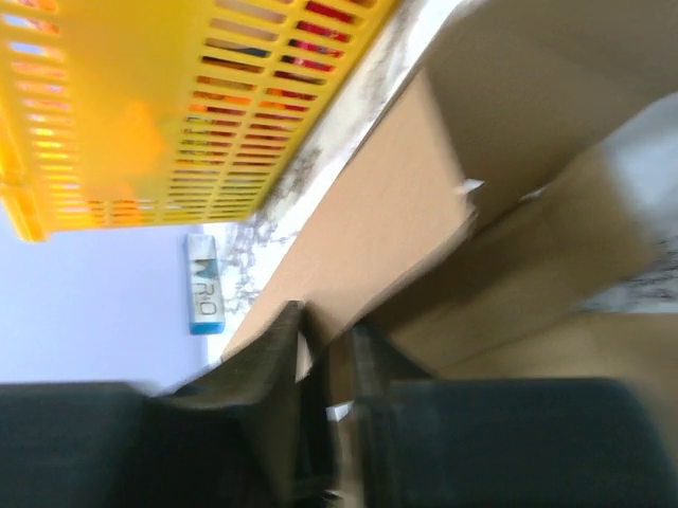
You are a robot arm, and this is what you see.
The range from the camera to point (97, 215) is 42.1cm.
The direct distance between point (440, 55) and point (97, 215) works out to 41.5cm.
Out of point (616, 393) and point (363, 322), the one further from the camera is point (363, 322).
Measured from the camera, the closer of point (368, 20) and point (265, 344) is point (265, 344).
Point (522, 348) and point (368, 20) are 21.9cm apart.
